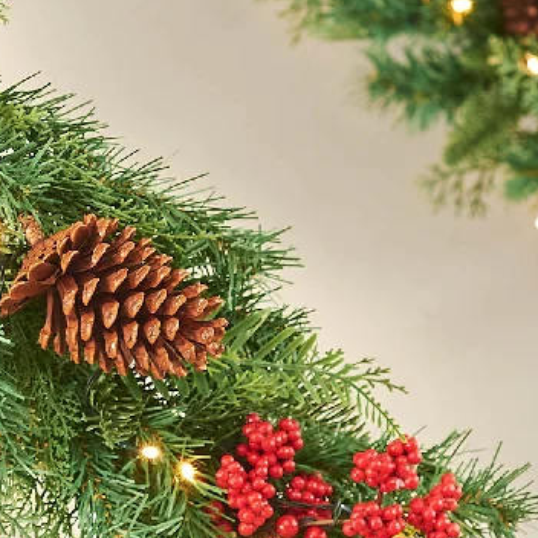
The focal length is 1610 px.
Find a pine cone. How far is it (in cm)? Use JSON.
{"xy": [116, 301], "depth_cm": 50.5}
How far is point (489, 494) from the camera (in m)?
0.56
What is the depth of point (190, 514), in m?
0.52
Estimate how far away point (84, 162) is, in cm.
53.7
